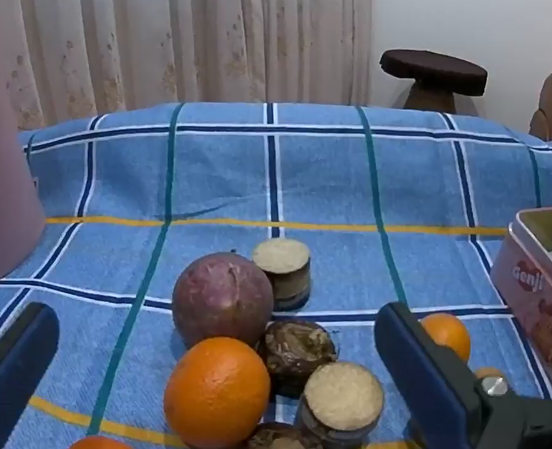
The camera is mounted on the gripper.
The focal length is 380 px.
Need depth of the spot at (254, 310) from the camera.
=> I'd estimate 7 in.
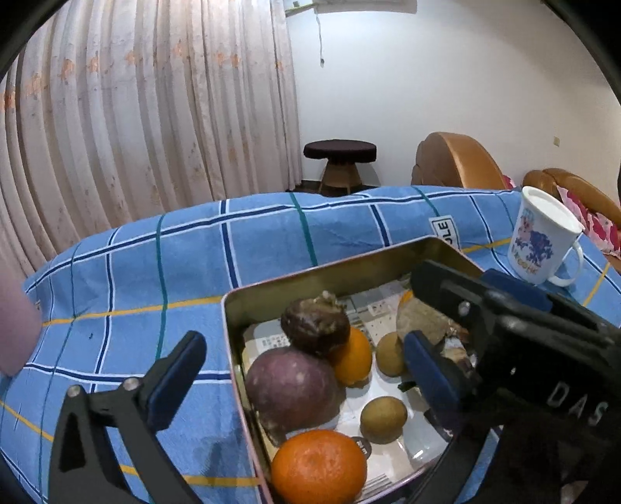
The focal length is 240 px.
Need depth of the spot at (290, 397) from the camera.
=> I'd estimate 4 in.
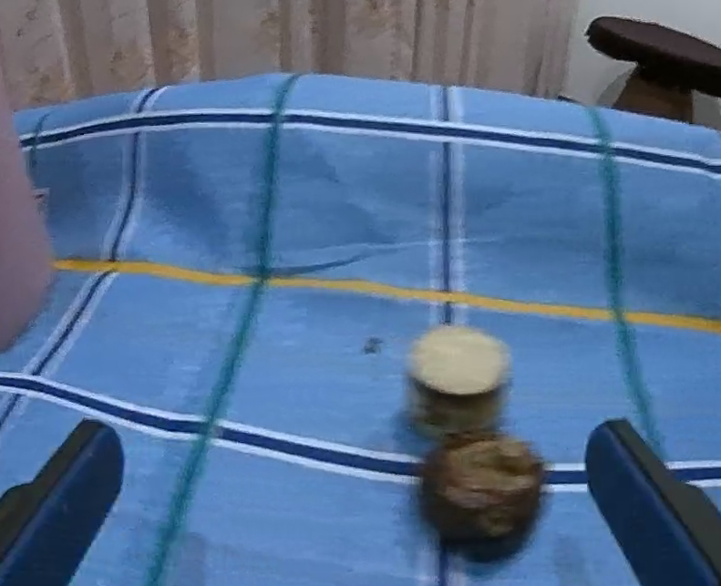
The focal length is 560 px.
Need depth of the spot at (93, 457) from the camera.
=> I'd estimate 4 in.
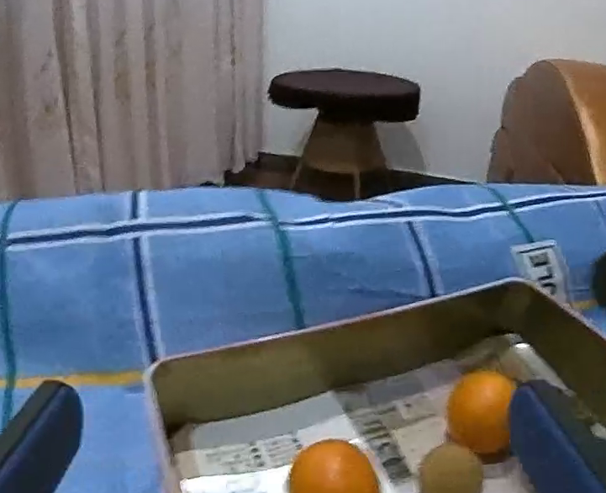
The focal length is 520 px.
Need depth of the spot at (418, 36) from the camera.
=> I'd estimate 87 in.
